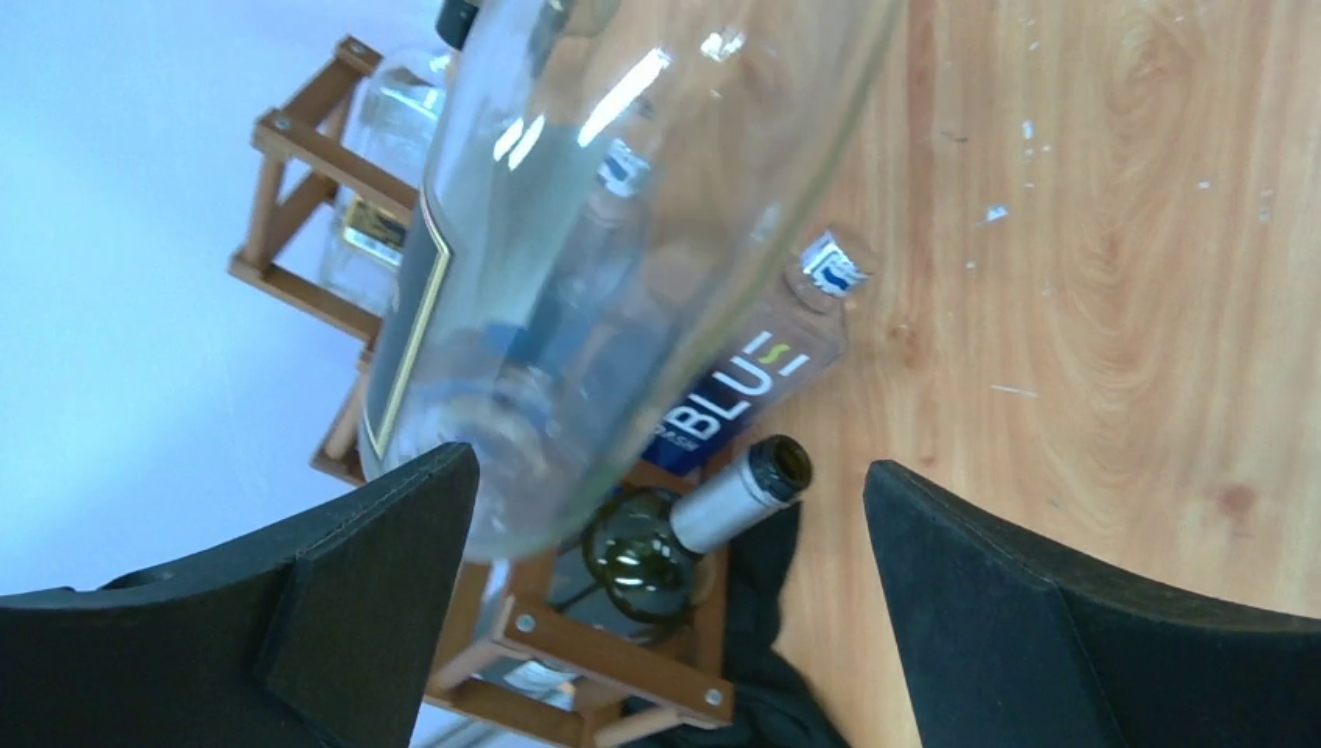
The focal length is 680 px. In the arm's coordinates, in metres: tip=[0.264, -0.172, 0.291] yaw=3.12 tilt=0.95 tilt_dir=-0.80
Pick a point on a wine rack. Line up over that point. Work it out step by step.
Wine rack: at (667, 673)
Spot straight below the gripper: (1058, 322)
Error right in the picture ≈ -0.094 m
Error up in the picture ≈ -0.161 m
Picture right, in the arm's axes = (cos(yaw), sin(yaw)) = (cos(3.12), sin(3.12)) = (-1.000, 0.022)
Picture up, in the arm's axes = (-sin(yaw), cos(yaw)) = (-0.022, -1.000)
Move = error right · picture right + error up · picture up = -0.094 · (-1.000, 0.022) + (-0.161) · (-0.022, -1.000) = (0.098, 0.159) m
New position = tip + move = (0.264, -0.172) + (0.098, 0.159) = (0.362, -0.013) m
Distance to move = √(0.098² + 0.159²) = 0.187 m
Lined up before the move (within 0.02 m)? 0.187 ≥ 0.02, so no
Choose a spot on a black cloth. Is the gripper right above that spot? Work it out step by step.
Black cloth: at (782, 720)
Spot straight below the gripper: (1058, 322)
Error right in the picture ≈ -0.129 m
Error up in the picture ≈ -0.308 m
Picture right, in the arm's axes = (cos(yaw), sin(yaw)) = (cos(3.12), sin(3.12)) = (-1.000, 0.022)
Picture up, in the arm's axes = (-sin(yaw), cos(yaw)) = (-0.022, -1.000)
Move = error right · picture right + error up · picture up = -0.129 · (-1.000, 0.022) + (-0.308) · (-0.022, -1.000) = (0.136, 0.305) m
New position = tip + move = (0.264, -0.172) + (0.136, 0.305) = (0.400, 0.133) m
Distance to move = √(0.136² + 0.305²) = 0.334 m
Lined up (within 0.02 m)? 0.334 ≥ 0.02, so no
